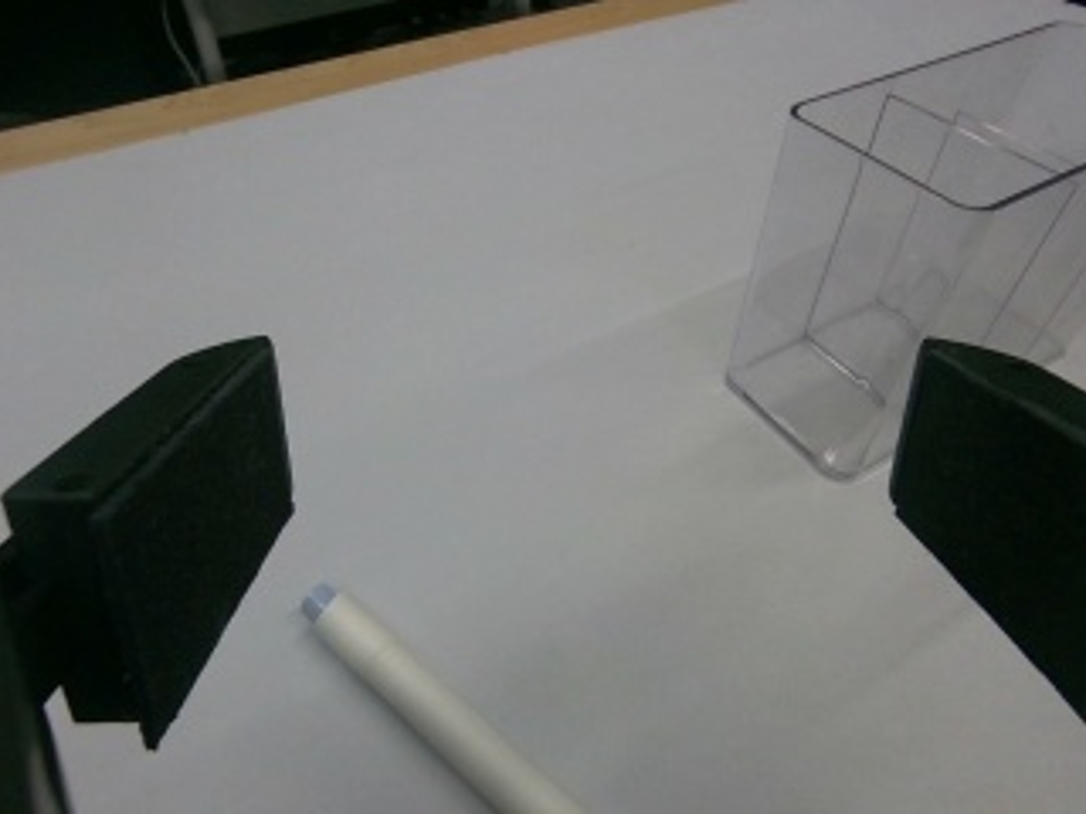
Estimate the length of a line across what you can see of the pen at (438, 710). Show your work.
Actual span ≈ 1.3 cm
Edge pixels: (416, 735), (453, 695)
Span in the image = sqrt((453 - 416)^2 + (735 - 695)^2) = 54 px
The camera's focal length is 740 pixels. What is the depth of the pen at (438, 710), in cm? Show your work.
Depth = focal length * actual span / span in the image = 740 * 1.3 / 54 = 17.8 cm
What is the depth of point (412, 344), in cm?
29.2
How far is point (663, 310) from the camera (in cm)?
30.4
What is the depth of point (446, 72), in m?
0.457
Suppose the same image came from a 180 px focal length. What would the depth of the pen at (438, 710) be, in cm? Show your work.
Depth = focal length * actual span / span in the image = 180 * 1.3 / 54 = 4.3 cm
